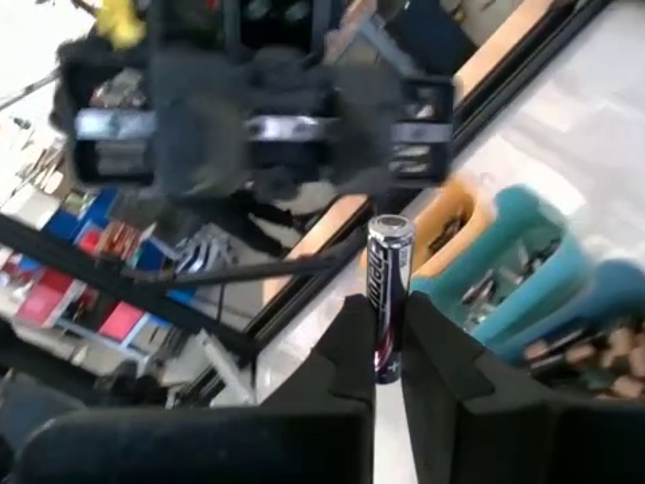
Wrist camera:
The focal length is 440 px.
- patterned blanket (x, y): no patterned blanket visible
